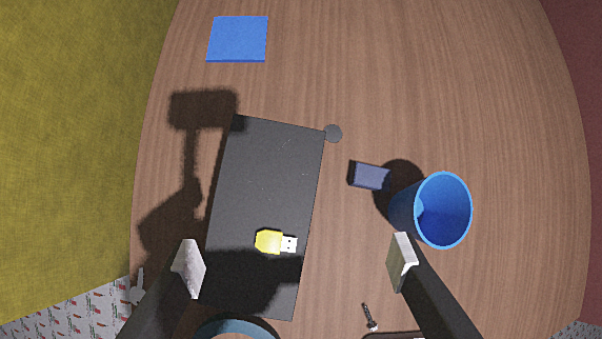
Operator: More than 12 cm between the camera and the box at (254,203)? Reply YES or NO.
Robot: YES
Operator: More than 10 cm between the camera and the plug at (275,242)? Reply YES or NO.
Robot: YES
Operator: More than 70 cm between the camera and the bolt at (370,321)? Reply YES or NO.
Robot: NO
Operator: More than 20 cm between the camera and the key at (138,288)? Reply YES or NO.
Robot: YES
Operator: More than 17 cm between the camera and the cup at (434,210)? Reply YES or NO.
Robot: YES
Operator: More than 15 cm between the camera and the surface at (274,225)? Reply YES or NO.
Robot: YES
